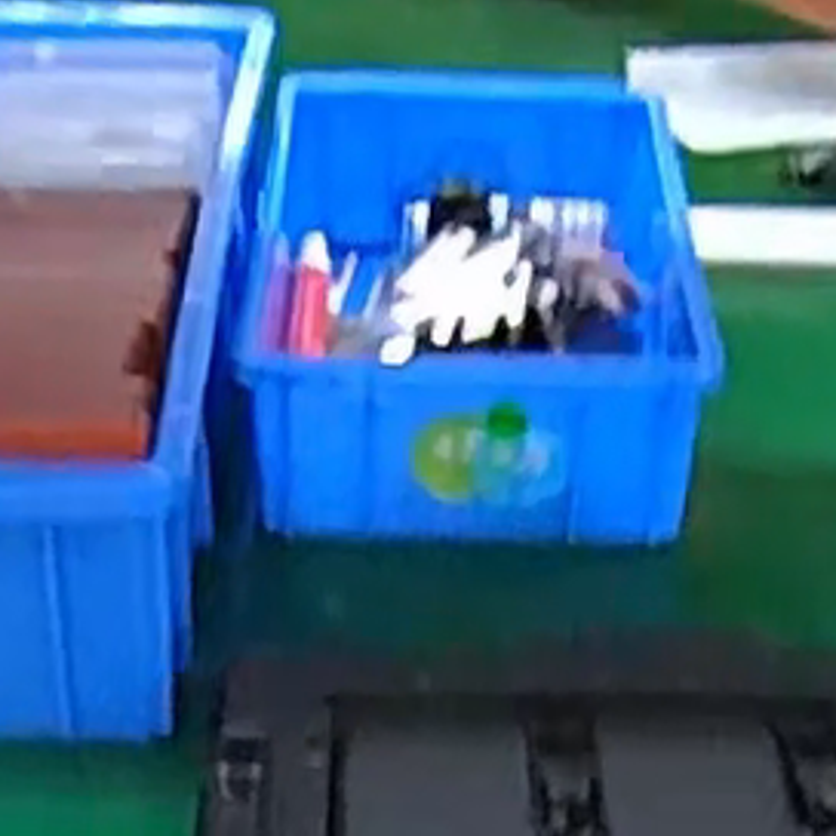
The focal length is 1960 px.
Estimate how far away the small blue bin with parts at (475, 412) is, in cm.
62.5
